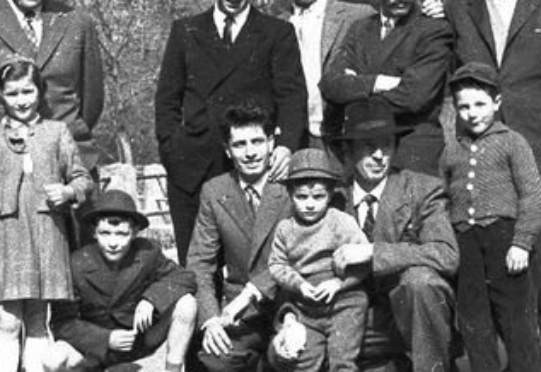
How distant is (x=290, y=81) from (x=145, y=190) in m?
13.6

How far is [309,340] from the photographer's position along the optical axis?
20.6ft

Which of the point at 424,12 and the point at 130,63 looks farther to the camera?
the point at 130,63

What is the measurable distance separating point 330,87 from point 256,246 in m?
0.78

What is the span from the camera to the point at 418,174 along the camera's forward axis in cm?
649

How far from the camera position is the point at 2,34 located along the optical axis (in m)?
6.87

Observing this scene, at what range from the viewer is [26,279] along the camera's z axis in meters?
6.47

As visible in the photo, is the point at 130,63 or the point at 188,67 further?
the point at 130,63

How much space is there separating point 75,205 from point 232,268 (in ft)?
2.46

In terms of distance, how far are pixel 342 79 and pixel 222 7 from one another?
2.30 ft

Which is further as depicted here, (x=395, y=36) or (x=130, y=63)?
(x=130, y=63)

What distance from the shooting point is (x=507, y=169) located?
6.36 m

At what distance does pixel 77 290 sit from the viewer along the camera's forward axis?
6712 millimetres

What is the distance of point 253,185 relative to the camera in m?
6.76

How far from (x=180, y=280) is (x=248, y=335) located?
0.41m

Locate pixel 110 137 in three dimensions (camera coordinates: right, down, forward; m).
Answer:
(-3.62, -1.10, 34.36)

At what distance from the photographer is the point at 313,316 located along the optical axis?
6373 millimetres

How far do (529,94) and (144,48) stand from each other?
27.6 meters

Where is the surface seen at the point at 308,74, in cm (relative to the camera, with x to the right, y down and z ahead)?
(18, -53, 718)

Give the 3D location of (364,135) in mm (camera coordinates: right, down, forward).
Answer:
(397, -213, 6410)

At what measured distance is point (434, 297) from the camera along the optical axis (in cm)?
620
